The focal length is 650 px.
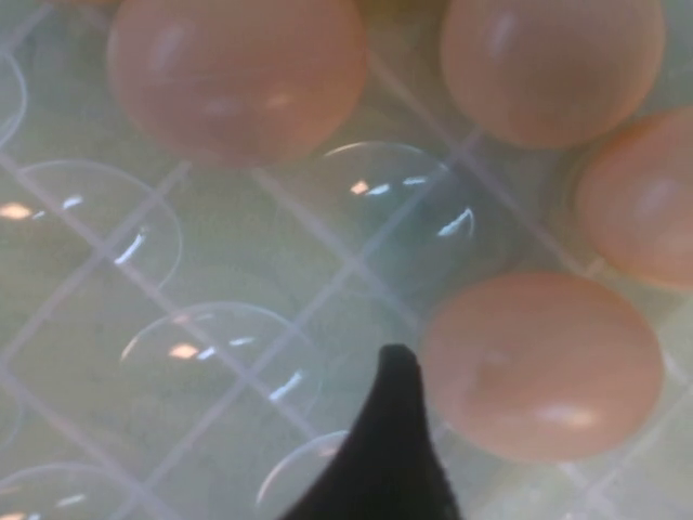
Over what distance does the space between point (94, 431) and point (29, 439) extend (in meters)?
0.016

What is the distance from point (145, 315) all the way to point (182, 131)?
54 millimetres

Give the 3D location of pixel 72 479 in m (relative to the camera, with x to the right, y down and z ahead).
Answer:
(-0.069, 0.055, 0.172)

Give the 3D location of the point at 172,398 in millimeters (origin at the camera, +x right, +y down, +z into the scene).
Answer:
(-43, 34, 172)

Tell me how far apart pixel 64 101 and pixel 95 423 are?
0.082 m

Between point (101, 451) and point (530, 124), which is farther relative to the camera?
point (101, 451)

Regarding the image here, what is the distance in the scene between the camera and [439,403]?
0.089 m

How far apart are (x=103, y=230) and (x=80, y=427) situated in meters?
0.052

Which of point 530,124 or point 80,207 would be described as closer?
point 530,124

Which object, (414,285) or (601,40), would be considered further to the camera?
(414,285)

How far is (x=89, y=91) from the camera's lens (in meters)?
0.161

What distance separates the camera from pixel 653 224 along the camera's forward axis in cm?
13.8

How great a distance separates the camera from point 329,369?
0.172 m

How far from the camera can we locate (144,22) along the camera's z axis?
0.131m

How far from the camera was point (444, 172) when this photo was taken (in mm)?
165

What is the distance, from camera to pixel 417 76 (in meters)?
0.162

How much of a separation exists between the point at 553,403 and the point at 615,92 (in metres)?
0.065

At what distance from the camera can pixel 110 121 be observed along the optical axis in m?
0.163

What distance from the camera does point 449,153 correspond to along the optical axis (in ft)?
0.541

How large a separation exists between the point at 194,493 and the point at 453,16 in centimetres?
13.4

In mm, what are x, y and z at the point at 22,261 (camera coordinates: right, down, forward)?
(-79, -1, 165)
